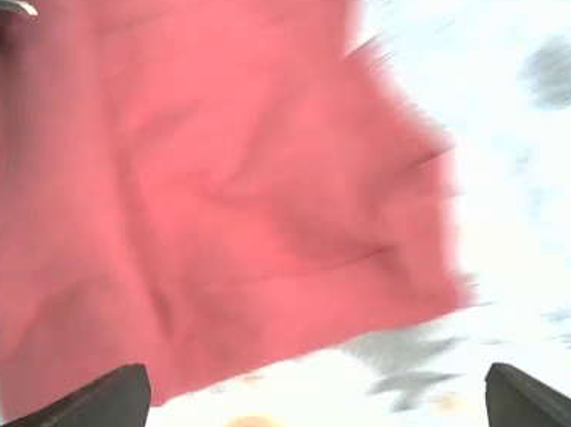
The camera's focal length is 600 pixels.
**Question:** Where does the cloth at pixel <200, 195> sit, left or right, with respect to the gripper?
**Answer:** Left.

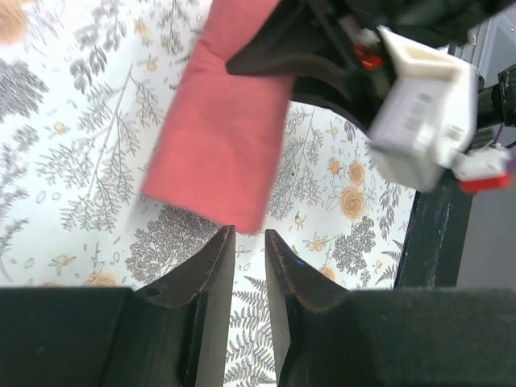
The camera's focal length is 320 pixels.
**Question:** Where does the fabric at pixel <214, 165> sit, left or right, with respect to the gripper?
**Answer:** Left.

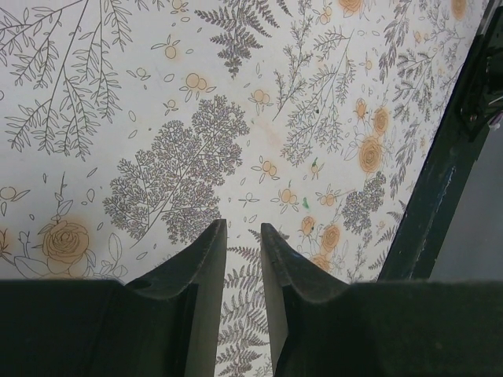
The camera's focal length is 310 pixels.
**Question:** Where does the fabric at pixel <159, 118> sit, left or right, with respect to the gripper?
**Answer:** Left.

